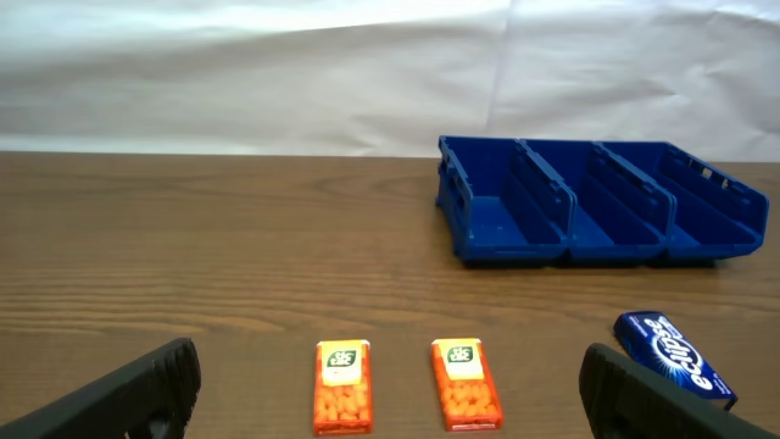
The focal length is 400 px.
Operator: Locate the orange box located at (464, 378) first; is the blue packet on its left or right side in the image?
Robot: right
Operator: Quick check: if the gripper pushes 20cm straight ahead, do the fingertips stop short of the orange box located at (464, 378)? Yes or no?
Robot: no
